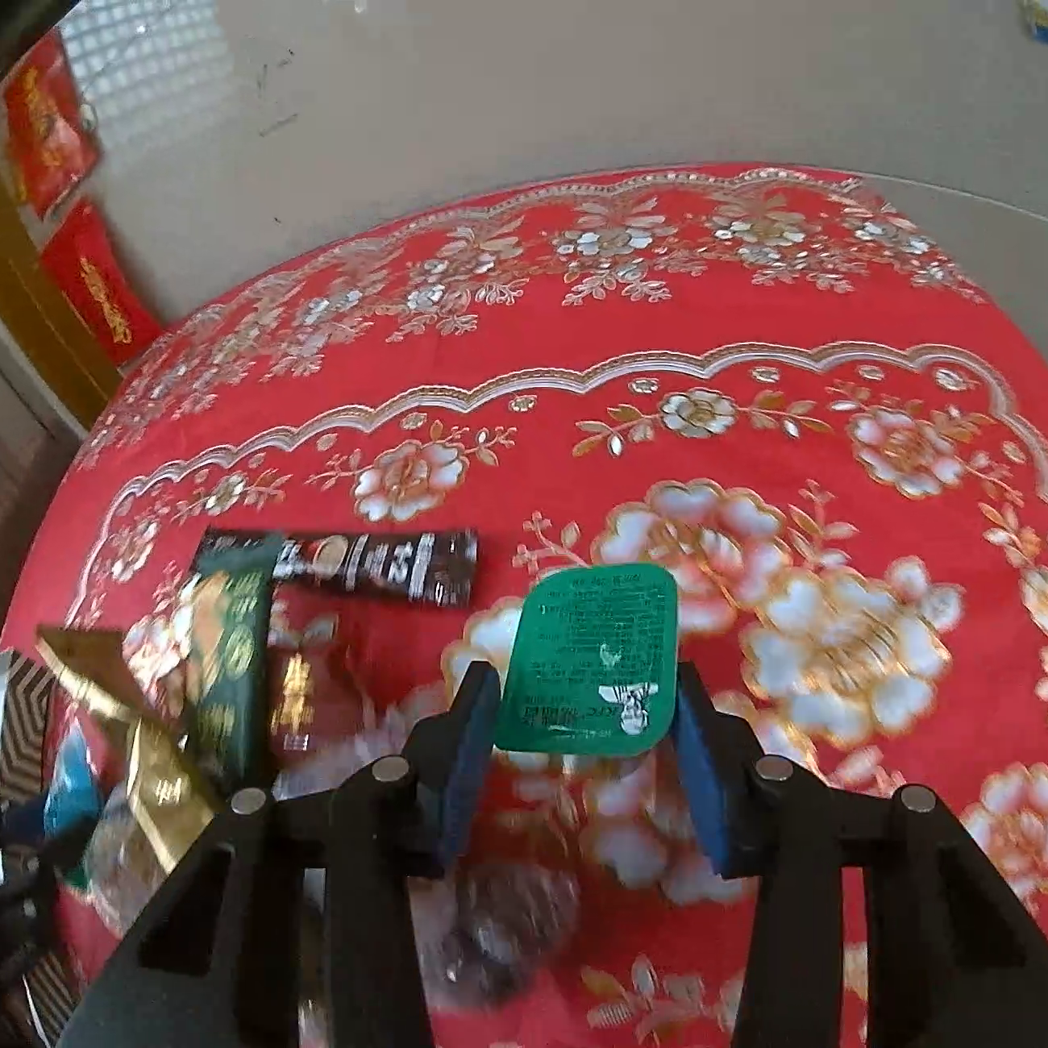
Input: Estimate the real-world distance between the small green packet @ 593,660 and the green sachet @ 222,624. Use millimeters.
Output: 117 millimeters
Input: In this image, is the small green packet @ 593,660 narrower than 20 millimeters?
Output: no
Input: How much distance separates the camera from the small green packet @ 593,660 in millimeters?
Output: 109 millimeters
